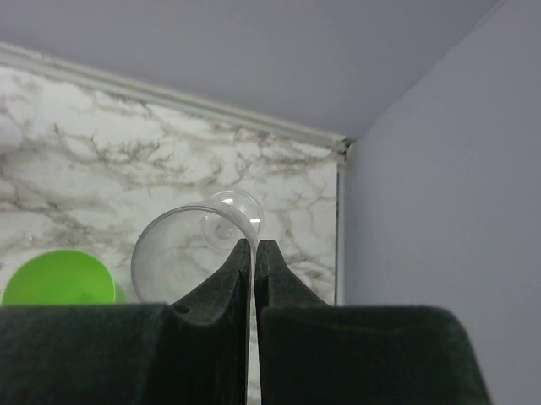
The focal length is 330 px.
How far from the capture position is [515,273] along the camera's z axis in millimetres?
306

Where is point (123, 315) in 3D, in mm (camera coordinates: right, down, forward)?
(-15, 11, 34)

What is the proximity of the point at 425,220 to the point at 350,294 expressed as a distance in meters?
0.184

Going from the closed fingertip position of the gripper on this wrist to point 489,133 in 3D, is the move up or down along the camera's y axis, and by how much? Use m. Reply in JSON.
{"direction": "up", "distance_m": 0.096}

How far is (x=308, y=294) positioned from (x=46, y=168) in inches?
19.62

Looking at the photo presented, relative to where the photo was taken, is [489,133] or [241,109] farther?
[241,109]

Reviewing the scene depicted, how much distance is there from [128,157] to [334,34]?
343mm

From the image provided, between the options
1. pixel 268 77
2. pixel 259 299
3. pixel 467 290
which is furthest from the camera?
pixel 268 77

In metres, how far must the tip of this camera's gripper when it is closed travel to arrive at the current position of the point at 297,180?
0.438

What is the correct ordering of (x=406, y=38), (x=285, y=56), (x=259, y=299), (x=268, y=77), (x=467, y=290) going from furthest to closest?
(x=268, y=77)
(x=285, y=56)
(x=406, y=38)
(x=467, y=290)
(x=259, y=299)

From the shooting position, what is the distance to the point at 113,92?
529 mm

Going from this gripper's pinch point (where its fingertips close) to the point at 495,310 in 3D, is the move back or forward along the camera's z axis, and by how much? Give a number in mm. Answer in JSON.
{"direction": "forward", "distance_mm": 167}

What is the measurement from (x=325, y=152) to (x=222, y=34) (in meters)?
0.272

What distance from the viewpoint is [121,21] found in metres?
0.449

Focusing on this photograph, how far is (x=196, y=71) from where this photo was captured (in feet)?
1.722

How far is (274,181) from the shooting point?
56.6 centimetres

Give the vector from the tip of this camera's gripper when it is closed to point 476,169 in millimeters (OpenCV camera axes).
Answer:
(239, -58, 225)

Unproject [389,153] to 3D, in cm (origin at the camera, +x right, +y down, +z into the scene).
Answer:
(19.3, -8.3, 54.8)

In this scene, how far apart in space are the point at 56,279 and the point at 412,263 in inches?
16.19

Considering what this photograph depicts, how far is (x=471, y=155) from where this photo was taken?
0.385m

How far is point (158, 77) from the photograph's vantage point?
1.779ft

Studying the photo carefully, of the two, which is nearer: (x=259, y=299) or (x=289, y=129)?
(x=259, y=299)

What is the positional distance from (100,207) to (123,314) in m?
0.485

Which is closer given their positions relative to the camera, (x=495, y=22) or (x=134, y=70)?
(x=495, y=22)

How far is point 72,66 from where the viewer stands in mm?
523

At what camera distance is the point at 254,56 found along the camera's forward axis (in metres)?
0.486

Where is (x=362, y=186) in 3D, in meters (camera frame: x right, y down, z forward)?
(0.164, -0.031, 0.606)
